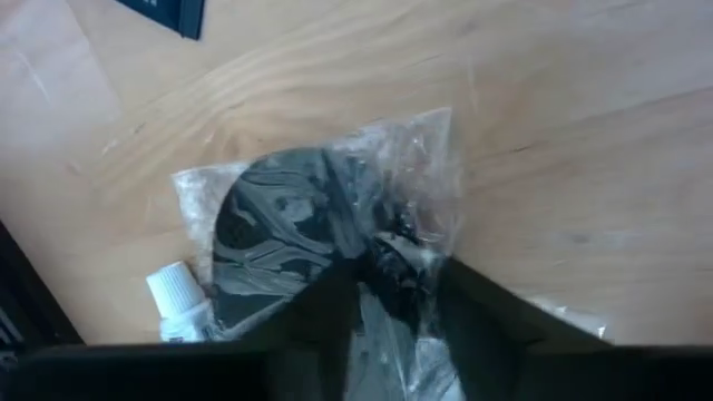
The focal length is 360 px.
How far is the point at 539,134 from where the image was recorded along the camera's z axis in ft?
0.29

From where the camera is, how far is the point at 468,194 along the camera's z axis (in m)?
0.10

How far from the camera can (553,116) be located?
86 mm

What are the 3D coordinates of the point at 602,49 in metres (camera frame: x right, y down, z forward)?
(0.053, -0.034, 0.078)

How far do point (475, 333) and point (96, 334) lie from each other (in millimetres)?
195

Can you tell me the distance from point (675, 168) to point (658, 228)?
1.6 centimetres

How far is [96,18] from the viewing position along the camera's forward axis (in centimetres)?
10.9

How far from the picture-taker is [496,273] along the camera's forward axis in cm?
10.7

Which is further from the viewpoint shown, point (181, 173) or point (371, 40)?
point (181, 173)

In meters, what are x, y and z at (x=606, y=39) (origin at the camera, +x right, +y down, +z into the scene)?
(0.053, -0.036, 0.077)

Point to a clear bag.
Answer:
(418, 157)

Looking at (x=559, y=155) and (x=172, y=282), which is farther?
(x=172, y=282)

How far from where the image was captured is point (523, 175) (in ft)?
0.31

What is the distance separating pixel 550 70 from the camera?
0.08 m

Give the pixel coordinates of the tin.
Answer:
(284,238)

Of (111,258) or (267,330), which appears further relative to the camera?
(111,258)

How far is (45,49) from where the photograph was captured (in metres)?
0.12

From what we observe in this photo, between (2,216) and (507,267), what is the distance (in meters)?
0.21

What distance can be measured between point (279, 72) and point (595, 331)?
0.386 feet
